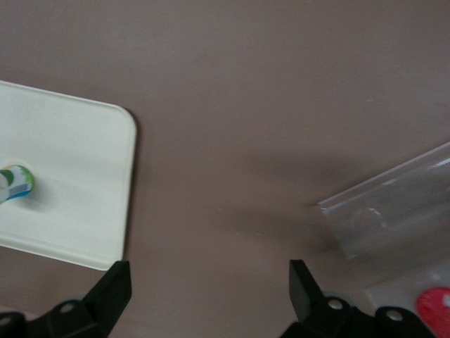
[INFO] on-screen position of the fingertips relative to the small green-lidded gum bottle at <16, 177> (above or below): Below.
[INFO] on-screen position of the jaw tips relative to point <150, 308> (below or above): Above.
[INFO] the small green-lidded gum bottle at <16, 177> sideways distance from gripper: 30.6 centimeters to the left.
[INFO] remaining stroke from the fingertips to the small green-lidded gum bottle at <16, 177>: 24.5 centimeters.
